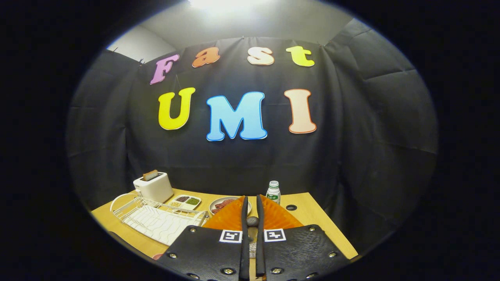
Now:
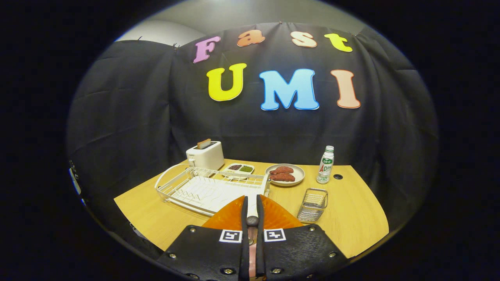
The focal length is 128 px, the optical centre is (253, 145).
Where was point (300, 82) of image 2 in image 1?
[248, 109]
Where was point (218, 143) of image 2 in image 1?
[165, 174]
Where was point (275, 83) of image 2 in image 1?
[221, 111]
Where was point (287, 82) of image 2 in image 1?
[234, 108]
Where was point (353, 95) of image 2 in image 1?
[308, 117]
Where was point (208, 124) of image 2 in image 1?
[157, 153]
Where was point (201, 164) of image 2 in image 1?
[147, 195]
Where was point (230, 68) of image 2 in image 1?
[180, 92]
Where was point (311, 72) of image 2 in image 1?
[261, 96]
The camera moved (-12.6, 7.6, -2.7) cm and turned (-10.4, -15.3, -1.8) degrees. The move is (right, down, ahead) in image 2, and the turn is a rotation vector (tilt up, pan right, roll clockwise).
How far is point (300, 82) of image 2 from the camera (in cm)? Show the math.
Match in image 1: (248, 109)
Lens distortion: too large to triangulate
Estimated depth ≈ 64.0 cm
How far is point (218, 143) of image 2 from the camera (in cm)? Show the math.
Match in image 1: (165, 174)
Lens distortion: too large to triangulate
Estimated depth ≈ 74.2 cm
